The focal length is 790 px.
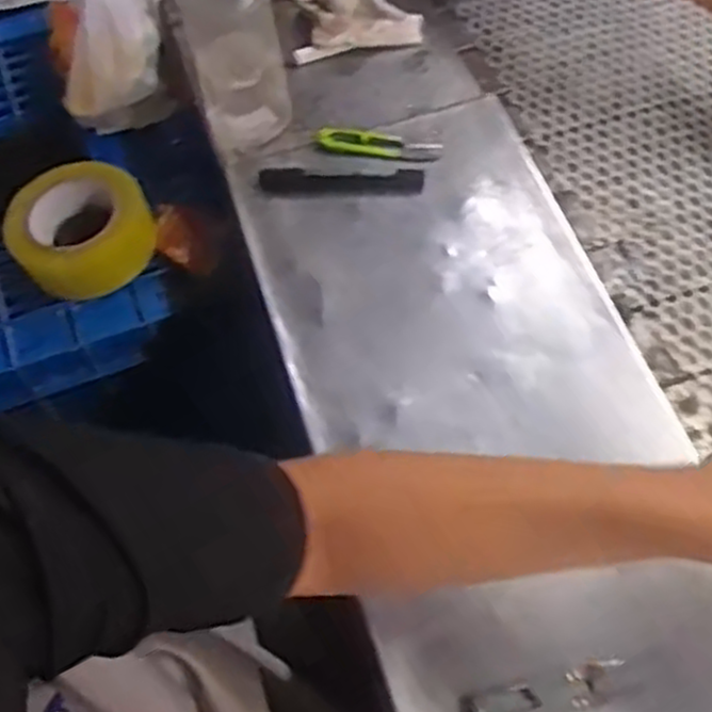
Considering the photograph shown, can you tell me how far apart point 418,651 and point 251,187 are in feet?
1.227

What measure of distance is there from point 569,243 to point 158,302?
36.4 cm

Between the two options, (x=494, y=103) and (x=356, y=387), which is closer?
(x=356, y=387)

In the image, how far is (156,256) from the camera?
735 mm

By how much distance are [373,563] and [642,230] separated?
40.9 cm

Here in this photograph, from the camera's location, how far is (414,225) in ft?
2.040

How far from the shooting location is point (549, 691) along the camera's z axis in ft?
1.556

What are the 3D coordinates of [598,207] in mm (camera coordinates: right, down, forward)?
(207, -128, 673)

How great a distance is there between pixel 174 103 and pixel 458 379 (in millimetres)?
459

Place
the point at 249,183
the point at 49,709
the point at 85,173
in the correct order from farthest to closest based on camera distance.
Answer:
the point at 85,173
the point at 249,183
the point at 49,709

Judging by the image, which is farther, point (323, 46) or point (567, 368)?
point (323, 46)

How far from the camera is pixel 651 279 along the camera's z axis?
0.632 meters

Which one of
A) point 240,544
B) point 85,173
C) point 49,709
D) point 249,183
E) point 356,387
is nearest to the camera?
point 240,544

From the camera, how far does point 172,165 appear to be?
0.863 metres

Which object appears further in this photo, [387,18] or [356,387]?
[387,18]

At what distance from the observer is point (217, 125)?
0.662 meters

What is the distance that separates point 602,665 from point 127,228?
0.513m

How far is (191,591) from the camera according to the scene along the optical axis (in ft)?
1.168

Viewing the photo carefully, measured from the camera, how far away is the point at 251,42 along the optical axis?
1.952 ft

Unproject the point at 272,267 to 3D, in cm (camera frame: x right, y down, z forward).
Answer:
(-6.4, -6.9, 60.5)

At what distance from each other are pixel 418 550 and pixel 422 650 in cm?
12.5

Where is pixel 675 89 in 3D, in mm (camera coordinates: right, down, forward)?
(303, -255, 744)

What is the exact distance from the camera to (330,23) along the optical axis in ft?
2.296
